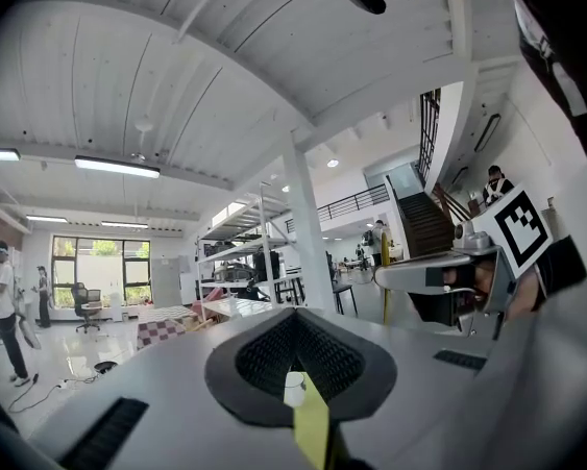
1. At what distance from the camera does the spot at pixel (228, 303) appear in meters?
That's 2.52 m.
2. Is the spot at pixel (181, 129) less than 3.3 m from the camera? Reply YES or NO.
YES.
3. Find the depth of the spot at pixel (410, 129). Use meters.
The depth is 5.12 m.
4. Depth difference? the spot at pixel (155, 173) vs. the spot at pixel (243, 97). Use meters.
0.31 m behind.
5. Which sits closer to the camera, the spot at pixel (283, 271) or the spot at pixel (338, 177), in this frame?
Going with the spot at pixel (283, 271).
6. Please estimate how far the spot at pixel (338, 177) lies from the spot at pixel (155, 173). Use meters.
It comes to 7.08 m.
